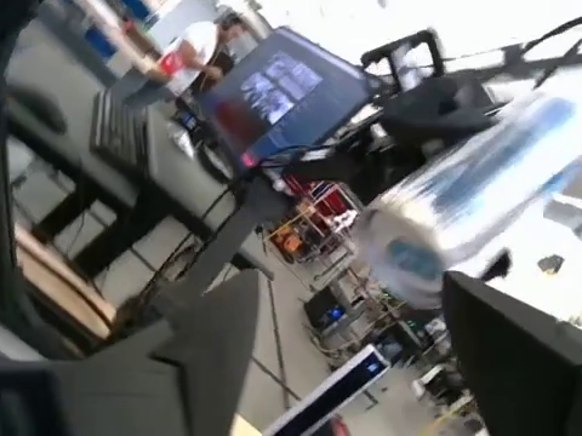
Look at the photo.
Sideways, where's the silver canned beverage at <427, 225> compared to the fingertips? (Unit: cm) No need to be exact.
right by 3 centimeters
